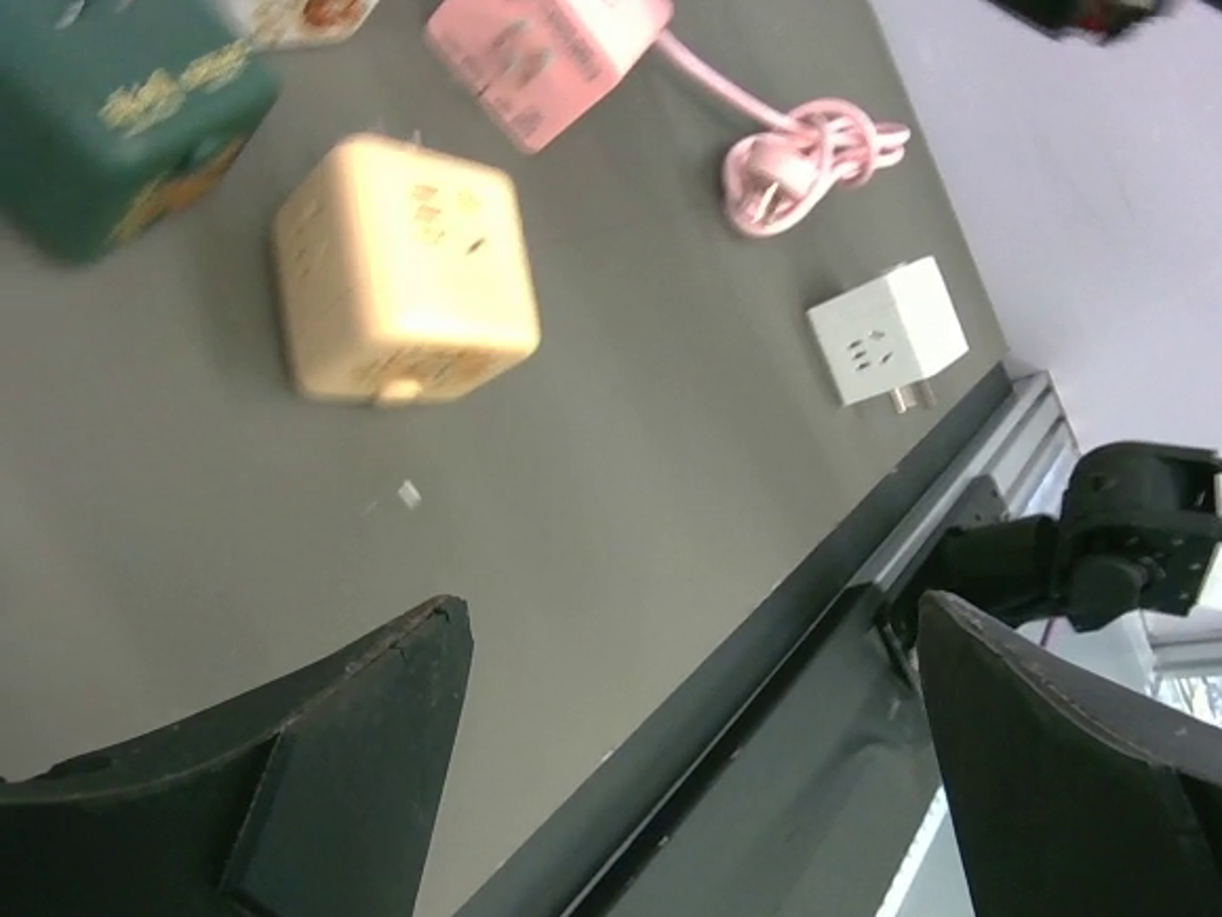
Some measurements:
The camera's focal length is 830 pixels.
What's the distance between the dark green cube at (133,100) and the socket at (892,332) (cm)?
35.1 centimeters
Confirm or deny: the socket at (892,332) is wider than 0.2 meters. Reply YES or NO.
NO
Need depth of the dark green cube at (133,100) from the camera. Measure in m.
Roughly 0.178 meters.
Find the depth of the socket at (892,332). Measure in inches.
Depth: 17.4 inches.
